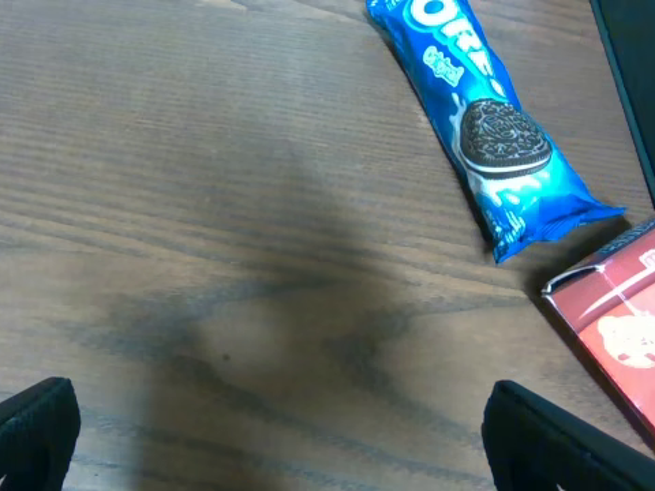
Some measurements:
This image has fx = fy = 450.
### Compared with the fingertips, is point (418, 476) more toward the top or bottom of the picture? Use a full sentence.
Point (418, 476) is closer to the bottom edge than the fingertips.

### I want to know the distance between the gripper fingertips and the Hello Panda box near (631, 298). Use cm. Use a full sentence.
The straight-line distance between the gripper tips and the Hello Panda box near (631, 298) is 16.4 centimetres.

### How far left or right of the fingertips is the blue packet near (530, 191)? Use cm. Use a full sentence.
The side-to-side move that centers the gripper on the blue packet near (530, 191) is 11.4 centimetres to the right.

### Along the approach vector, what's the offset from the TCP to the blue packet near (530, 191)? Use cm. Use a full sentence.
Counting only the direction the gripper points, the blue packet near (530, 191) is ahead of the jaw tips by 11.8 centimetres.

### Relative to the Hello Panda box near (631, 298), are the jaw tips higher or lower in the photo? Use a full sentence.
The jaw tips are lower in the photo.

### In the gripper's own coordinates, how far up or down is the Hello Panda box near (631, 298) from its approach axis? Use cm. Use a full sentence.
The up/down move of the end effector in its own frame that lines it up with the Hello Panda box near (631, 298) is 2.3 centimetres down.

